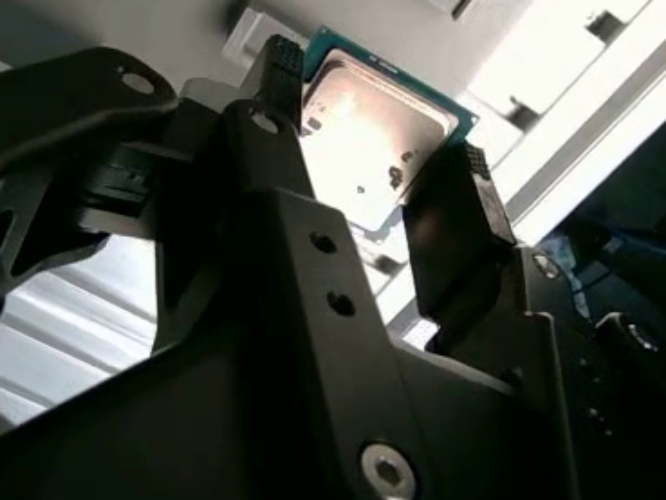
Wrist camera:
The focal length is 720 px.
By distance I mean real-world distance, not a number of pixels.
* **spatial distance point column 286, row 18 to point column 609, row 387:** 6 inches
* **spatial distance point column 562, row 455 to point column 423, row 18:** 7 inches
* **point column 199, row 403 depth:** 3 inches
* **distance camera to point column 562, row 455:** 3 inches
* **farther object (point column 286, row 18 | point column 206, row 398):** point column 286, row 18
